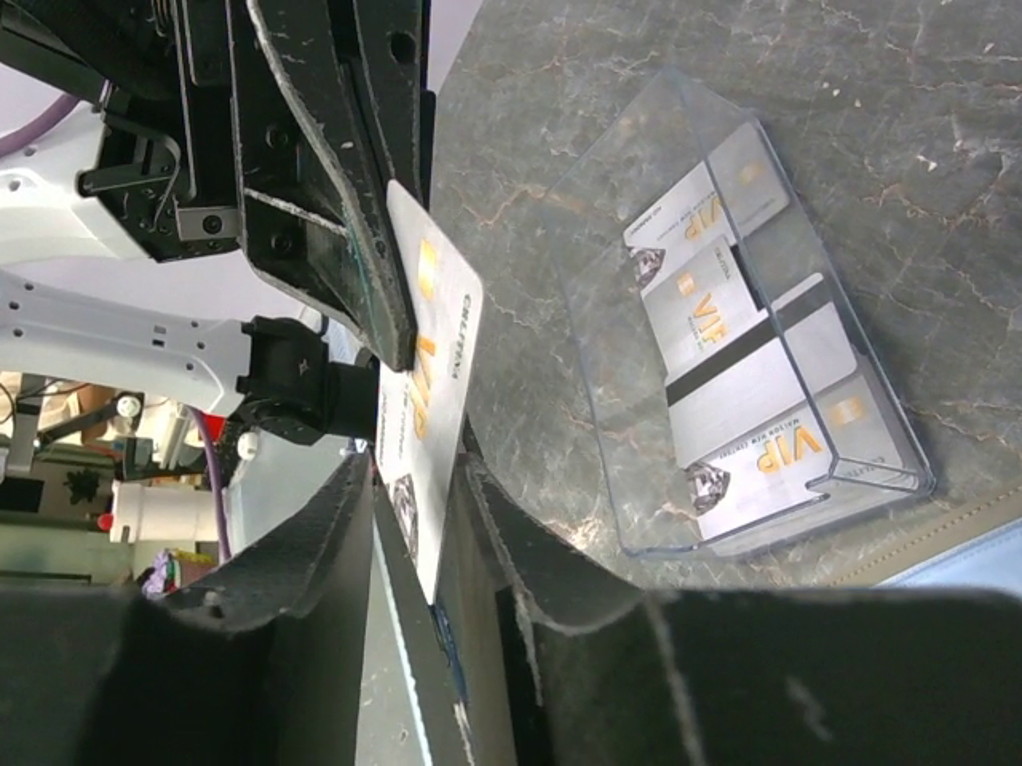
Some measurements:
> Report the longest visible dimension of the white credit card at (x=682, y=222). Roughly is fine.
9 cm.
